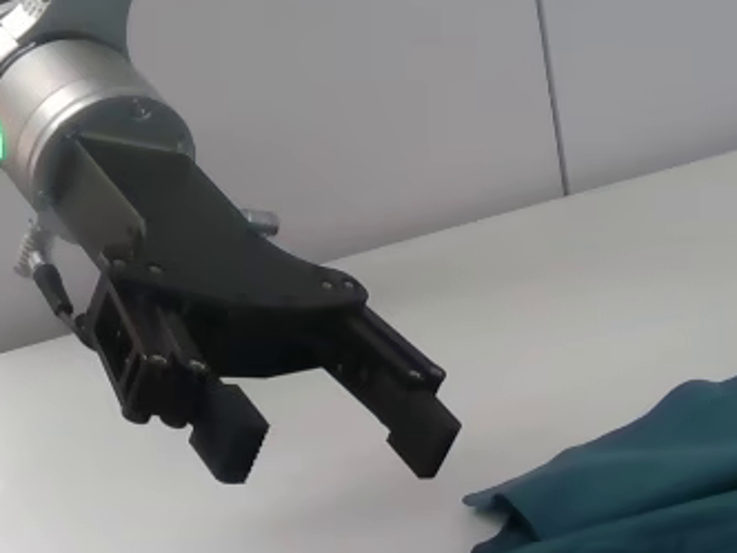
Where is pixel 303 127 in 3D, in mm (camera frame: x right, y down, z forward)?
(-41, -93, 846)

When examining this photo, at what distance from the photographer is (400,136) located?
86.3 centimetres

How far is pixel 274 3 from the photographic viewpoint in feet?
2.664

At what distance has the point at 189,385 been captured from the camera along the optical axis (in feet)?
1.177

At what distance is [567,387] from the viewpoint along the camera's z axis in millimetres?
649

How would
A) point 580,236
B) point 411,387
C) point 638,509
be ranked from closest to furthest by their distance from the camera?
point 411,387 < point 638,509 < point 580,236

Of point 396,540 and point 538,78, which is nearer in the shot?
point 396,540

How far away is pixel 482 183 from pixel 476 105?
53mm

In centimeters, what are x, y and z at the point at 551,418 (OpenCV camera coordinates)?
(8.6, 6.7, 62.5)

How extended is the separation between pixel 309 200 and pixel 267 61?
9.5 centimetres

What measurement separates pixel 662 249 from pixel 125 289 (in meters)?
0.467

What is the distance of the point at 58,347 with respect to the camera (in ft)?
2.692

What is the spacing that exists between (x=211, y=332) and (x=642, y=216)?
492 millimetres

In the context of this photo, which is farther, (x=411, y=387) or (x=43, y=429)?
(x=43, y=429)

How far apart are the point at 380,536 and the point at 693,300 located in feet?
0.796

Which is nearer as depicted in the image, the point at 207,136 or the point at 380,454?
the point at 380,454

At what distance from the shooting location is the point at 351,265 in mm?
848

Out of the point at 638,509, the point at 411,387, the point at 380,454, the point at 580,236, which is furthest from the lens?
the point at 580,236

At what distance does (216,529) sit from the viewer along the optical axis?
0.595 meters

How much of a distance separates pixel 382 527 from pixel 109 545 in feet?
0.414

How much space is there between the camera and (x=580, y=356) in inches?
26.62

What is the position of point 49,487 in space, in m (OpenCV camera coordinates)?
(-0.155, 0.103, 0.660)

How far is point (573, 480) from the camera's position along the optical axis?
536 mm
